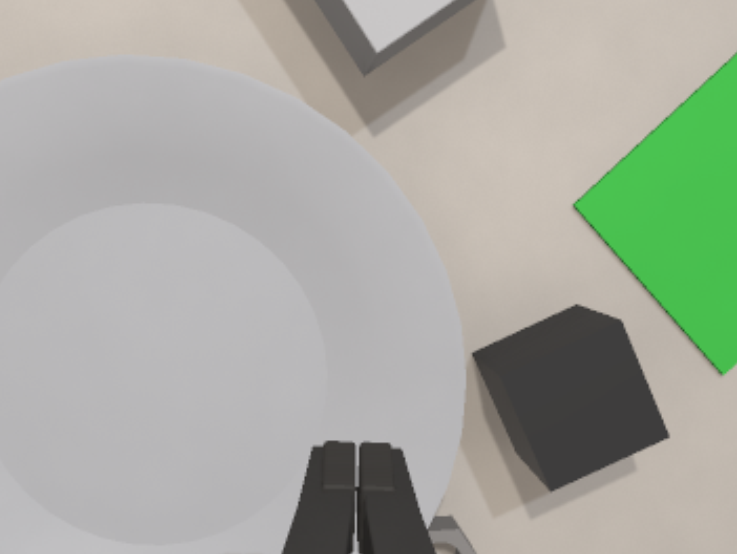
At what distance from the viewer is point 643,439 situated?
0.891 ft

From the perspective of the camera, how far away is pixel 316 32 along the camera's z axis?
29.2cm

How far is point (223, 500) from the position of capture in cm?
30.0

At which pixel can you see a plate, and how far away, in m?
(122, 361), 0.292 m

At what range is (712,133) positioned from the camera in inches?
12.03

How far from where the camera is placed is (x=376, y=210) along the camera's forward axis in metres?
0.28

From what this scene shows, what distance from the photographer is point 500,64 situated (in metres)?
0.30

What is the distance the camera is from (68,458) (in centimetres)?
29.3

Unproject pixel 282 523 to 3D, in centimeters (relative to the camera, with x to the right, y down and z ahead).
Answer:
(-3.1, 8.9, 29.9)

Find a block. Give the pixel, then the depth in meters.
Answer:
(572,395), 0.268 meters

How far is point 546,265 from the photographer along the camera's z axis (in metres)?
0.31

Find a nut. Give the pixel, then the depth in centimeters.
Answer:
(462,552), 29.9 centimeters
